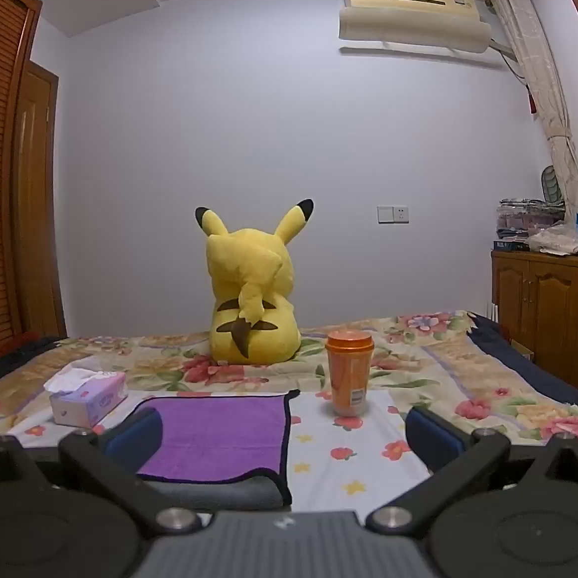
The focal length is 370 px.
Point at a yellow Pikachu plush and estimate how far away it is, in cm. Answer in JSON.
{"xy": [249, 263], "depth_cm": 87.7}
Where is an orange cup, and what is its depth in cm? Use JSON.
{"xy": [349, 348], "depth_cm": 57.0}
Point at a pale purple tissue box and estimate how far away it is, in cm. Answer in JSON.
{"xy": [80, 409], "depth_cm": 55.5}
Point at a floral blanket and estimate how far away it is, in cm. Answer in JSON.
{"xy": [426, 359], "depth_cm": 89.1}
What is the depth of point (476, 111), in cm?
165.4
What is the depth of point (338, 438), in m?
0.53
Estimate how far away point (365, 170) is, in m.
1.78
